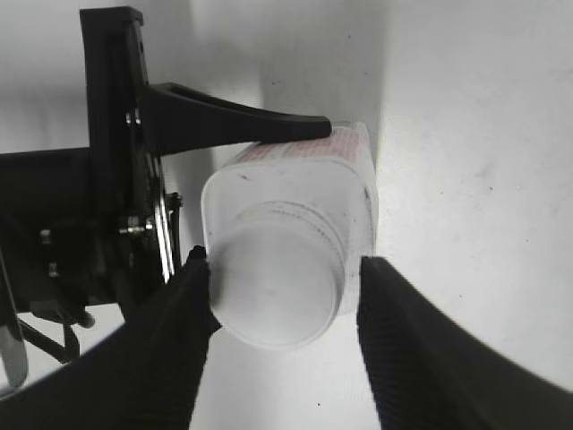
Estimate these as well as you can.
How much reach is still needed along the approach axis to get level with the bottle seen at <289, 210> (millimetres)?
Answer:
Around 9 mm forward.
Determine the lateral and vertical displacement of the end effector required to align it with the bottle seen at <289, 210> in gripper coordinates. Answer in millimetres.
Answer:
Move the gripper 2 mm right and 20 mm up.
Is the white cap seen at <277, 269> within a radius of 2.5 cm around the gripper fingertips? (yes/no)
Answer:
Yes.
